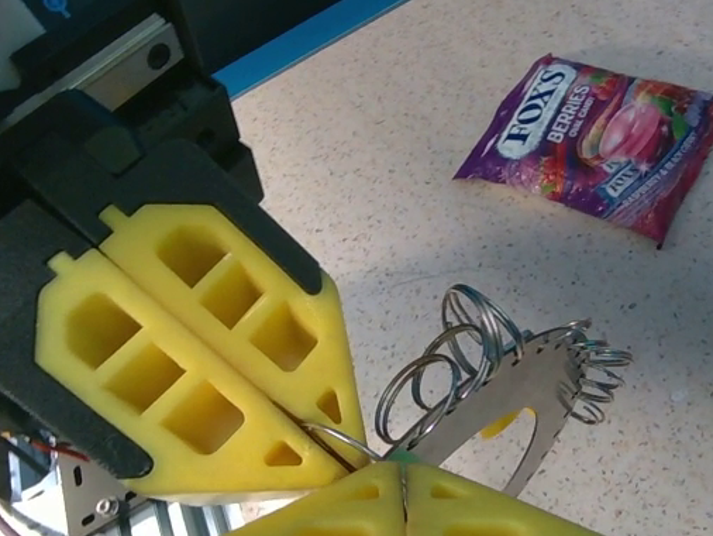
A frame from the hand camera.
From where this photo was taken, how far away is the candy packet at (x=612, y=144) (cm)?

~39.2 cm

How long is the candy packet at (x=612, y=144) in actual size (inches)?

~6.3 in

